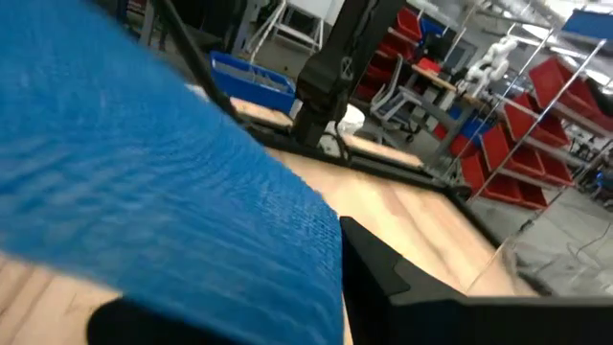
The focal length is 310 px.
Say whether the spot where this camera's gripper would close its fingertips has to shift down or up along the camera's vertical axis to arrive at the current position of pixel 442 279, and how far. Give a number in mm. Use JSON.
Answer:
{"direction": "down", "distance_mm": 127}

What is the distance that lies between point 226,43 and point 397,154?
7.533ft

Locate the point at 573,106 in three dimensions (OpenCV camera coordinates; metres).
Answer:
(2.160, -0.547, 2.509)

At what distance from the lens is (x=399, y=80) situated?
3766 mm

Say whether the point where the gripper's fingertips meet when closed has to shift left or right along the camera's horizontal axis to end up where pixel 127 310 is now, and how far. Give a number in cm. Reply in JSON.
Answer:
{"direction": "left", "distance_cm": 3.1}

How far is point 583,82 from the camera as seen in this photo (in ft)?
8.143

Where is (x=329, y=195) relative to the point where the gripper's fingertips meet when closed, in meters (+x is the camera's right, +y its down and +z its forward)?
(0.022, 0.014, 0.375)

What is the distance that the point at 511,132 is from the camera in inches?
105.45

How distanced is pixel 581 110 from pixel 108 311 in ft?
11.257

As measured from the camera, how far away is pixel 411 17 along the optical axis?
13.487 ft

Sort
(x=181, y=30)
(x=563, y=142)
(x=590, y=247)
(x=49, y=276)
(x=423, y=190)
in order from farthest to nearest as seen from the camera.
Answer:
(x=590, y=247) → (x=563, y=142) → (x=423, y=190) → (x=181, y=30) → (x=49, y=276)

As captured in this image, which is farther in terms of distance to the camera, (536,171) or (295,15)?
(295,15)

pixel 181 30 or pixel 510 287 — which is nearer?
pixel 510 287

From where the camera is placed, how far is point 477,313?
0.116 ft

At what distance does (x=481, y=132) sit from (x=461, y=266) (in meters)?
2.926

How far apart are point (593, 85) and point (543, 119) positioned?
468mm

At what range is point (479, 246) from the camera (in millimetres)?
561

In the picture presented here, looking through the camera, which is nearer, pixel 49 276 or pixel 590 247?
pixel 49 276

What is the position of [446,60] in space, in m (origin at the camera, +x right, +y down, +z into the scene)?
(1.780, -1.456, 3.978)

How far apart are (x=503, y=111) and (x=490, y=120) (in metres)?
0.147

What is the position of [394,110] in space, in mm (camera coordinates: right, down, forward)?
(938, -693, 3407)

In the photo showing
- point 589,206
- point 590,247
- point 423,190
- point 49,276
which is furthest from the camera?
point 589,206

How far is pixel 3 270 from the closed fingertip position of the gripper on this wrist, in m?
0.245

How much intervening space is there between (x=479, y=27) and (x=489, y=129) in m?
1.874

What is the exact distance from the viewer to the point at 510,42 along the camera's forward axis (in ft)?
9.476

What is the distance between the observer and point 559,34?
259.0 cm

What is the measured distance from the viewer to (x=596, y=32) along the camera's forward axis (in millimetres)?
2339
